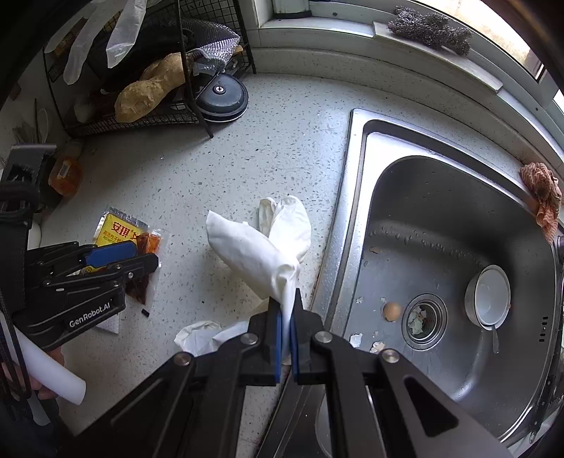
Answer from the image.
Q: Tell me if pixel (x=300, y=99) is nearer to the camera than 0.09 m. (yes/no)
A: no
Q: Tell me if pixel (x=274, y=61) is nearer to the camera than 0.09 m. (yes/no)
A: no
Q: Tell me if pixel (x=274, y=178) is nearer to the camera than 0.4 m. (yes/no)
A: yes
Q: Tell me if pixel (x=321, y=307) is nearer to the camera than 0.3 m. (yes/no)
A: yes
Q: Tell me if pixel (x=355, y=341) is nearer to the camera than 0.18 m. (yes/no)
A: no
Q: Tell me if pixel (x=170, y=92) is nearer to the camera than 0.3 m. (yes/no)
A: yes
